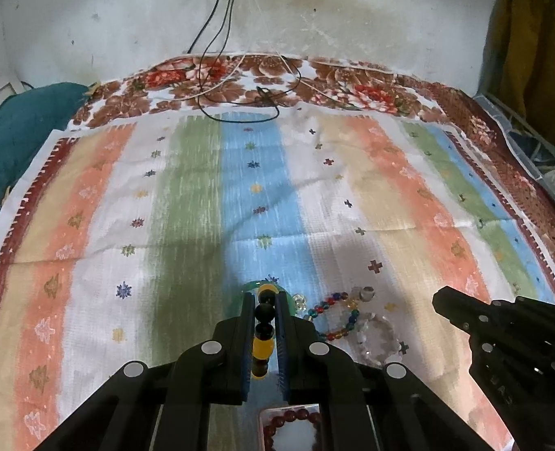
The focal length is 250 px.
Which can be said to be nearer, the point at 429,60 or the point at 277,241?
the point at 277,241

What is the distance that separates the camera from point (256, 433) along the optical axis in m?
0.182

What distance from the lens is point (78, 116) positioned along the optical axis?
21.37 inches

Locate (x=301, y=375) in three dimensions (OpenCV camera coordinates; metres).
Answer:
(0.008, 0.044, 0.065)

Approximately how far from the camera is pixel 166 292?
10.84 inches

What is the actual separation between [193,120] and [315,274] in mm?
460

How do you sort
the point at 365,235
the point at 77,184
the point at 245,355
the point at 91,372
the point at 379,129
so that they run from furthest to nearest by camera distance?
the point at 379,129
the point at 77,184
the point at 365,235
the point at 91,372
the point at 245,355

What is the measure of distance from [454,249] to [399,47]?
0.860 meters

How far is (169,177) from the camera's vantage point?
1.336ft

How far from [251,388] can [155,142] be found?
49.3cm

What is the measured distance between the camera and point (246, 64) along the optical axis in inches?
28.22

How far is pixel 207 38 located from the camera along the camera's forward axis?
2.160ft

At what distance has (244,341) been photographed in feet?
0.258

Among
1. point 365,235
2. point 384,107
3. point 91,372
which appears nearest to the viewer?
point 91,372

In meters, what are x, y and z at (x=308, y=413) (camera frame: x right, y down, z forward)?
(0.035, 0.188, 0.200)

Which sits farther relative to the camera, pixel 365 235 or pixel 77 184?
pixel 77 184

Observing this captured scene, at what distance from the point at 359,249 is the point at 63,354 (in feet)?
1.383

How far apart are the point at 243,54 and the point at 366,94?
0.437 meters

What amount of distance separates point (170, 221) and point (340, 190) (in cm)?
27.6

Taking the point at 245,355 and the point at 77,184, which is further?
the point at 77,184

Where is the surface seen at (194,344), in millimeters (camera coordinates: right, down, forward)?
(-89, 128, 239)

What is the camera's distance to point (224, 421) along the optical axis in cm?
18.7

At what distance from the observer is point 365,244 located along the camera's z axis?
0.344 m
